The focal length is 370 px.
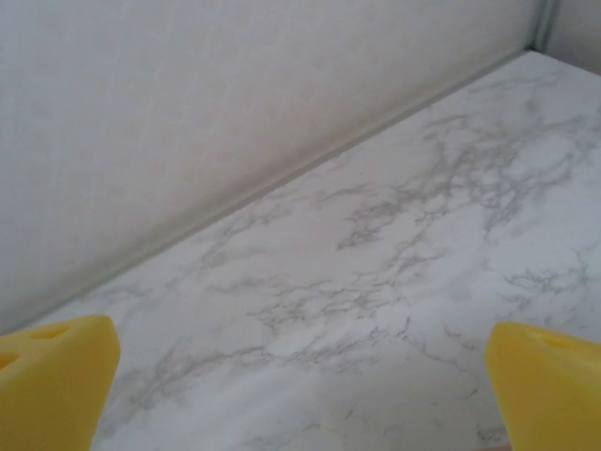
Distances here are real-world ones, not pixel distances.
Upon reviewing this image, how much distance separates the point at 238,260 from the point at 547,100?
1.896ft

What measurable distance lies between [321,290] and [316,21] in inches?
14.53

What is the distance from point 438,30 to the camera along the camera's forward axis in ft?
2.027

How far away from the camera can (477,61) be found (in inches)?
28.09

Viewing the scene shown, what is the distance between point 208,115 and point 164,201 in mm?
157

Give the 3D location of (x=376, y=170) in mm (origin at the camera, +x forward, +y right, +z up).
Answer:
(603, 126, 87)

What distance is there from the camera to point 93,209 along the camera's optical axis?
1.728ft

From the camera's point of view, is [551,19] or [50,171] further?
[551,19]

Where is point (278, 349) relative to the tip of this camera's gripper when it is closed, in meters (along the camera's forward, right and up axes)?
(0.357, -0.027, -0.126)

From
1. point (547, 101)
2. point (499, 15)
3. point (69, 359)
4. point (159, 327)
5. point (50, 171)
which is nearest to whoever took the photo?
point (69, 359)

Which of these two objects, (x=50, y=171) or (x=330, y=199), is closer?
(x=50, y=171)

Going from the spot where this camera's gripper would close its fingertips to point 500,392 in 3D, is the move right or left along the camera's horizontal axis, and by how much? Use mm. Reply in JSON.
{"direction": "right", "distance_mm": 49}

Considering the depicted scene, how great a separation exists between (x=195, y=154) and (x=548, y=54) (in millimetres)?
716

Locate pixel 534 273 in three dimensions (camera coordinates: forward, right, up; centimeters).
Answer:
(43.8, 28.3, -6.0)

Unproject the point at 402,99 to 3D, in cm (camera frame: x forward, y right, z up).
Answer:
(68.4, 19.3, 23.3)

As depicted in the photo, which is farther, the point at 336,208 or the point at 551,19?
the point at 551,19

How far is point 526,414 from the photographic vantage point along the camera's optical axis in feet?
0.261

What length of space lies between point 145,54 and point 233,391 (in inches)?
16.16

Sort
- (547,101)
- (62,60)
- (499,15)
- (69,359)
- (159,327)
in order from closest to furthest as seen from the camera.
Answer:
(69,359)
(62,60)
(159,327)
(547,101)
(499,15)

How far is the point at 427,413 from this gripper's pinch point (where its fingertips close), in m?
0.349

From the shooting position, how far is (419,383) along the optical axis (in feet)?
1.289

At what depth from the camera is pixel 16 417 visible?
64mm

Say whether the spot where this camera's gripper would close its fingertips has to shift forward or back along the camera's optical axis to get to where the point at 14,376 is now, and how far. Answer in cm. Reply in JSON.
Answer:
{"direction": "back", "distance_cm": 3.1}

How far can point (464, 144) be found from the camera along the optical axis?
0.596m

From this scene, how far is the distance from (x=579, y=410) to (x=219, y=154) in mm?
552

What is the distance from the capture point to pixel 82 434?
0.270 ft

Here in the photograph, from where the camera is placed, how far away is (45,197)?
19.00 inches
